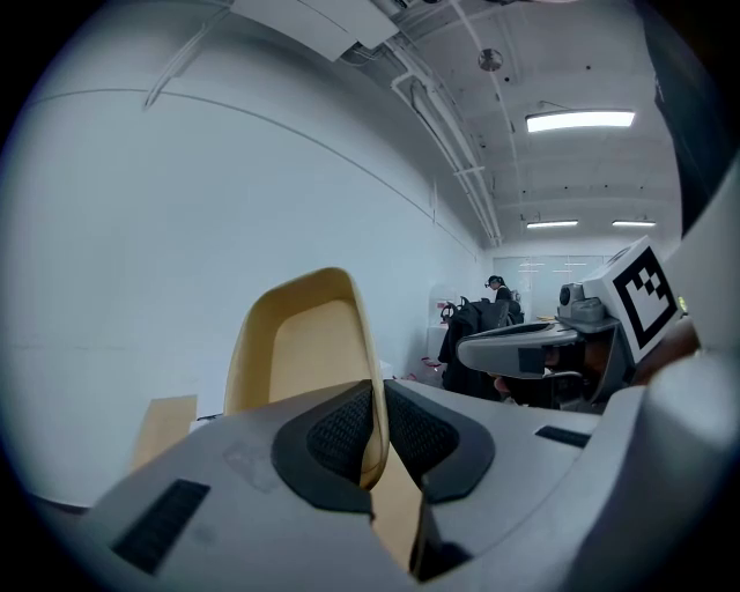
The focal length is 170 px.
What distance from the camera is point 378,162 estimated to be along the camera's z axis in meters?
1.209

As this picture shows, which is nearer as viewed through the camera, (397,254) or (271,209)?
(271,209)

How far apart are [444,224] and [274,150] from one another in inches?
85.22

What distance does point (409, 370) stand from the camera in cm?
171.5

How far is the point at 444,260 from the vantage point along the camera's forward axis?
7.348ft

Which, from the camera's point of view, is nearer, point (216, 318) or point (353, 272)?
point (216, 318)

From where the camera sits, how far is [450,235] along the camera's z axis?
237.7cm

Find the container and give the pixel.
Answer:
(304, 346)

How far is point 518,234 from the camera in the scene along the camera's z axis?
377.3cm

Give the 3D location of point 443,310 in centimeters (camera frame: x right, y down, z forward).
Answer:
(66.7, 14.0, 155.4)

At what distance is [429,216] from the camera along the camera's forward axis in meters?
1.882

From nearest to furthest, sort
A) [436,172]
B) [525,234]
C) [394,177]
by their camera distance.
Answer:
[394,177]
[436,172]
[525,234]

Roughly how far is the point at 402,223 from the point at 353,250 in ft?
2.176

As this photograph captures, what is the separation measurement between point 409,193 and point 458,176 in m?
0.924

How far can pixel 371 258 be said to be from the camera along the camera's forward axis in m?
1.224

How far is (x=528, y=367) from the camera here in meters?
0.095

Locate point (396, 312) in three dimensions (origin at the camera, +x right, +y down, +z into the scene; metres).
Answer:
(0.208, 0.149, 1.476)

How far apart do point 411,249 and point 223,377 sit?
1643 mm
